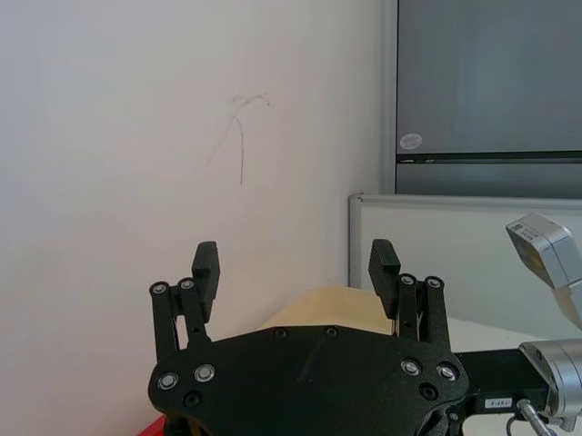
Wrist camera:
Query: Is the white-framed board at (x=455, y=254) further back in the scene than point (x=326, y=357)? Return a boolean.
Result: true
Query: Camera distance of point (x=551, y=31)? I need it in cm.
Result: roughly 87.3 cm
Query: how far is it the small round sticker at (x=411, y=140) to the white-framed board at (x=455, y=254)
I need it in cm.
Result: roughly 40.5 cm
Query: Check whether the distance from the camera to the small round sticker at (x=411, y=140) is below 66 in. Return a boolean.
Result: true
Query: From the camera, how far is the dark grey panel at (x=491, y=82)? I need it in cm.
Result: roughly 95.3 cm
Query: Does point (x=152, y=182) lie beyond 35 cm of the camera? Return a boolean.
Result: true
